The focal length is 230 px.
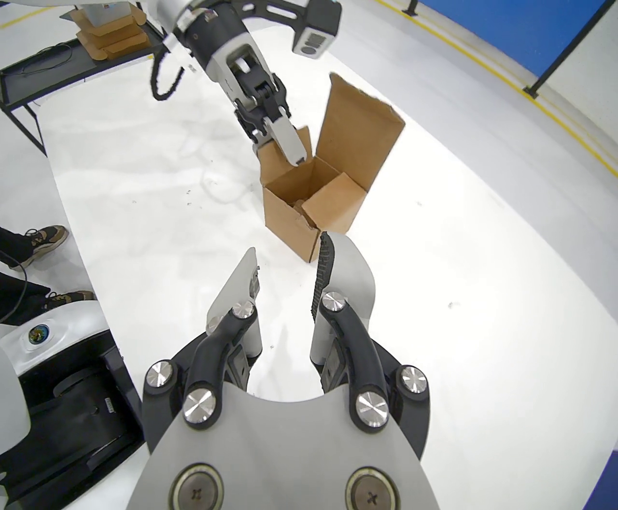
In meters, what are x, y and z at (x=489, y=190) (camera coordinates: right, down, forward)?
(0.336, -0.112, 0.402)

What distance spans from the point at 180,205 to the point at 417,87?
1.92 metres

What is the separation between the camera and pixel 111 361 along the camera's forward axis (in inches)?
21.76

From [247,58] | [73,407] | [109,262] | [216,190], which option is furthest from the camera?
[73,407]

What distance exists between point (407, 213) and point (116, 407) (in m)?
0.73

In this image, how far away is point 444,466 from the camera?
0.24m

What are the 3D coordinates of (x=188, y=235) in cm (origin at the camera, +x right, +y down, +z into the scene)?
(-14.8, -2.2, 31.1)

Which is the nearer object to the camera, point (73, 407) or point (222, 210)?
point (222, 210)

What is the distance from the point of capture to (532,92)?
171.1cm

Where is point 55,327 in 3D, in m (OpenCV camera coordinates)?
(-0.541, 0.163, 0.503)

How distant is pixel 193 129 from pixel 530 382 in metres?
0.61

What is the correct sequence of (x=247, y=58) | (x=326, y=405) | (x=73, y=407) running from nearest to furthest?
(x=326, y=405)
(x=247, y=58)
(x=73, y=407)

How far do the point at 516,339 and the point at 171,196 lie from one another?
1.671 ft

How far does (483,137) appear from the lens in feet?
4.71

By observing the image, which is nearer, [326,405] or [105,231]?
[326,405]

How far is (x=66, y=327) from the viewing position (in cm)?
51.0

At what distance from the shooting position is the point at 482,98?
1619 mm

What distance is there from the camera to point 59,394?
50.3 centimetres

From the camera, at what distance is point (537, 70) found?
1663mm

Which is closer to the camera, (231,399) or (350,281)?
(231,399)

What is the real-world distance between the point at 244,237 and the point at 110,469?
0.59 metres

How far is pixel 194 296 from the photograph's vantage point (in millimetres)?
281

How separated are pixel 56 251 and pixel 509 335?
1.35 m
